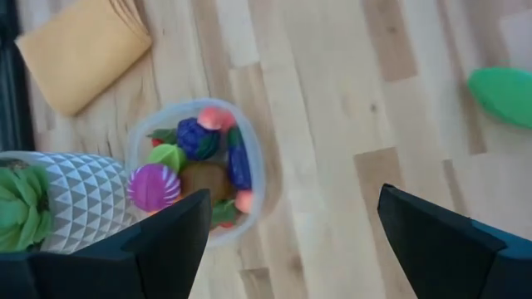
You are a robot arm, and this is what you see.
Prompt: move needed by the fingertips to reach the patterned pot seen at (91, 208), gripper frame
Response: 213 mm to the left, then 110 mm down, then 168 mm forward

Prompt: fingertips to the striped purple toy seen at (154, 183) under 320 mm? (yes/no)
Response: yes

Prompt: Horizontal alignment with the container seen at (165, 120) requires moving which way, left or right?
Response: left

Prompt: How far ahead of the fingertips, in the direction they point, is the container seen at (165, 120)?
Response: 273 mm

